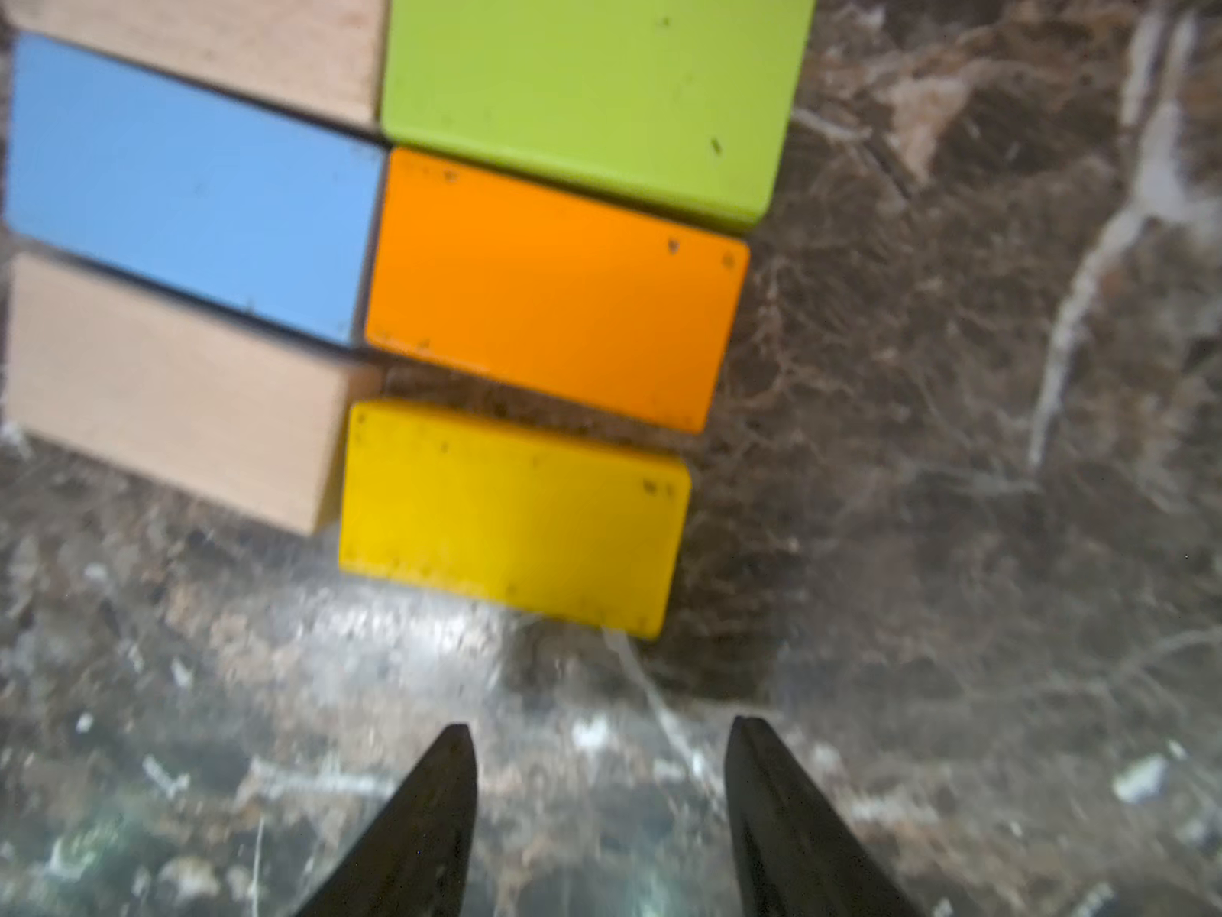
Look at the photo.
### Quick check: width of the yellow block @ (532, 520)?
3 centimetres

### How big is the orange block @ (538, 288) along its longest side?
6 centimetres

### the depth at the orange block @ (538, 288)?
8 centimetres

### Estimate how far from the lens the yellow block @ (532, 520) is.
9 centimetres

